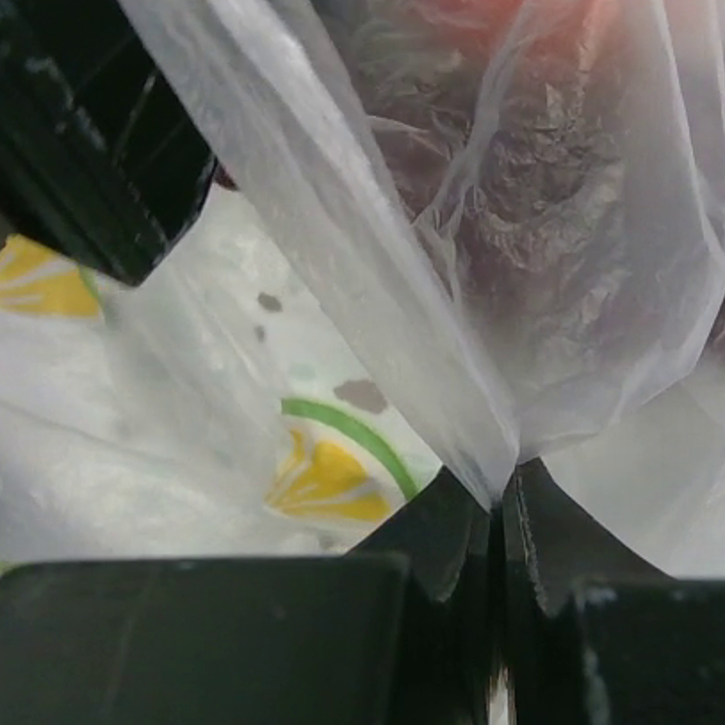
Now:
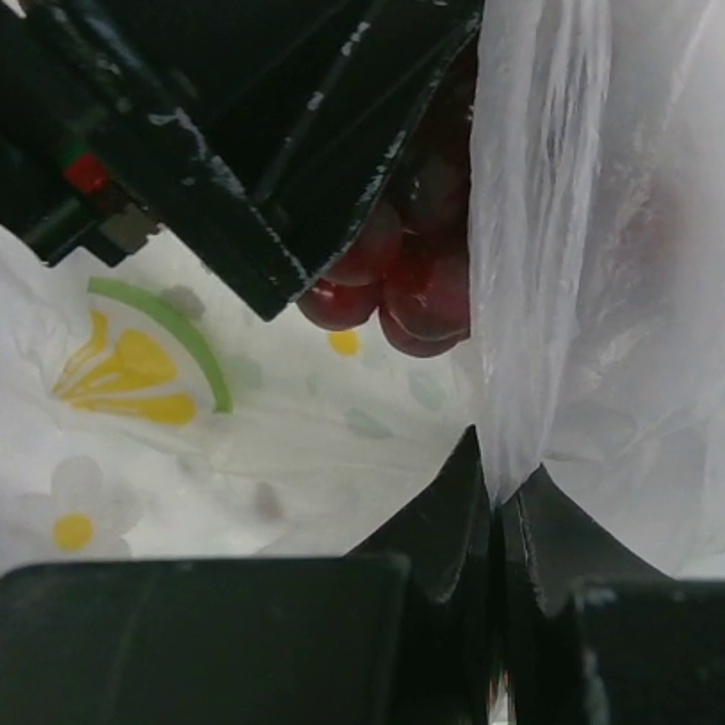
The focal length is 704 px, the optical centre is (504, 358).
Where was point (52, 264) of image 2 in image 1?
moved
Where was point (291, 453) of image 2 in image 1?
hidden
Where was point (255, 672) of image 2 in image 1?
on the gripper
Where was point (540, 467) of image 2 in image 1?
on the gripper
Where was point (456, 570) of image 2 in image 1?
on the gripper
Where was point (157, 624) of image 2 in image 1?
on the gripper
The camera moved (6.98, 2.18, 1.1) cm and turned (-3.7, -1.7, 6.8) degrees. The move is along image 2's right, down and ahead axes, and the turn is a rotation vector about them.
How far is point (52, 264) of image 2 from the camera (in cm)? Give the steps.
Match in image 1: it moved, so can't triangulate
Depth by eye ≈ 11.0 cm
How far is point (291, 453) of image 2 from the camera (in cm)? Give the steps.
Match in image 1: hidden, so can't triangulate
Depth by eye ≈ 24.5 cm
